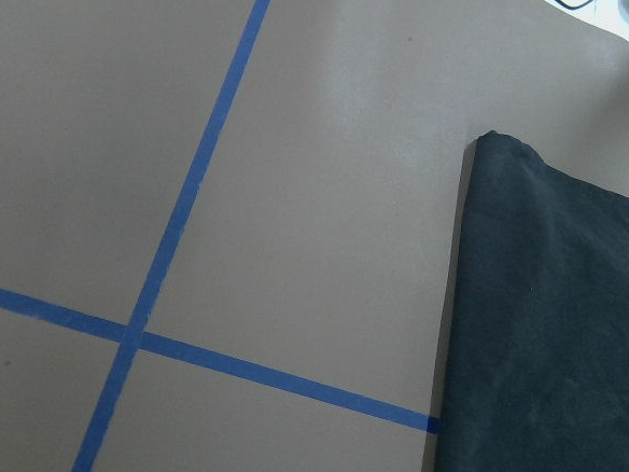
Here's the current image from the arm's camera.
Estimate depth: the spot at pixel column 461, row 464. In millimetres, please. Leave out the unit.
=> 320
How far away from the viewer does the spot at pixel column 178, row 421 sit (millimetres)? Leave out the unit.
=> 279
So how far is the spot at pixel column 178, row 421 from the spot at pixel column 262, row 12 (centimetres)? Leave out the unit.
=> 28.4
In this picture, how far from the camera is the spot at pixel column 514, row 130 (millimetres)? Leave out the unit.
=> 419
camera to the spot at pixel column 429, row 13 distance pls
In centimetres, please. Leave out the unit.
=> 42.1
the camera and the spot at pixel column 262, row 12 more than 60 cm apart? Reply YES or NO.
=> NO.
